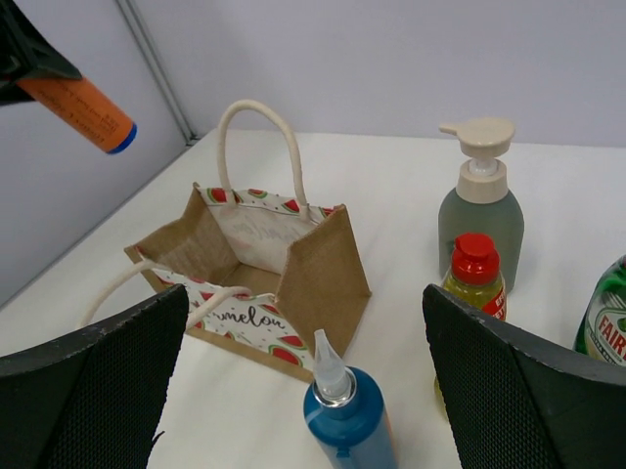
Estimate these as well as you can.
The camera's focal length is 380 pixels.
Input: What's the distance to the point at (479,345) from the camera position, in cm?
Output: Maybe 10.0 cm.
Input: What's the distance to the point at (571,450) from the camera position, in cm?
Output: Maybe 6.6 cm.
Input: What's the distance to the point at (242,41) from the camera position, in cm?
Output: Maybe 76.1 cm.
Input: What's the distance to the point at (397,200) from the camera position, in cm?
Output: Maybe 61.3 cm.
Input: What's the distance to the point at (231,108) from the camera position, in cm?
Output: Maybe 40.5 cm.
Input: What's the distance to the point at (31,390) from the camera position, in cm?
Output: Maybe 6.5 cm.
